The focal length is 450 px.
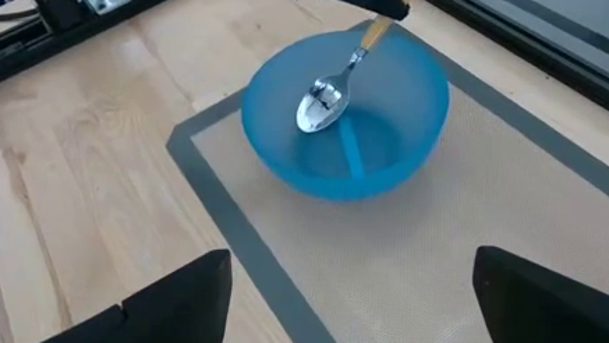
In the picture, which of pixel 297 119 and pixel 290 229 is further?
pixel 297 119

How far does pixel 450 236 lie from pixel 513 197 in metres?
0.07

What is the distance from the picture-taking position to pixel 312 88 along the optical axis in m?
0.44

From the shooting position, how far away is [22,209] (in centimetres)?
44.1

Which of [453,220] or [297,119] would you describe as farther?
[297,119]

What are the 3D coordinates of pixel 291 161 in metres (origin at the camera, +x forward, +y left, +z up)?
(0.417, 0.012, 0.009)

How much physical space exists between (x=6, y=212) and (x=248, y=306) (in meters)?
0.28

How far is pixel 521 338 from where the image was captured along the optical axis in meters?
0.08

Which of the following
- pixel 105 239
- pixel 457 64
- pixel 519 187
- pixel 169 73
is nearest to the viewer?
pixel 519 187

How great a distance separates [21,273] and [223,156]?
0.21 meters

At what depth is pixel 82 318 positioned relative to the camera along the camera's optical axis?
362mm

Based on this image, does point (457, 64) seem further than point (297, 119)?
Yes

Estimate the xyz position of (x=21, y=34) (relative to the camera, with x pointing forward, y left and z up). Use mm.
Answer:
(600, 375, 182)

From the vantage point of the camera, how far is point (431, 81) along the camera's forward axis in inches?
14.77

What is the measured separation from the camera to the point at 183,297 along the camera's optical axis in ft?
0.25

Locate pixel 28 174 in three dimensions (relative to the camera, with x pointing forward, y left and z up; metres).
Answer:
(0.468, 0.289, -0.004)

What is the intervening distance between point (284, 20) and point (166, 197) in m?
0.28

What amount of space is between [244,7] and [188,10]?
3.05 inches

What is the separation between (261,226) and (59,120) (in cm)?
29.1

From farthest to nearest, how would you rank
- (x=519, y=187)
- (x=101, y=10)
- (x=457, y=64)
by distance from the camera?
(x=101, y=10) → (x=457, y=64) → (x=519, y=187)

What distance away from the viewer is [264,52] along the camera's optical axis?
20.97 inches

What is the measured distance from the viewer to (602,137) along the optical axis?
393 millimetres

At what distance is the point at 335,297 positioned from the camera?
34.2 centimetres
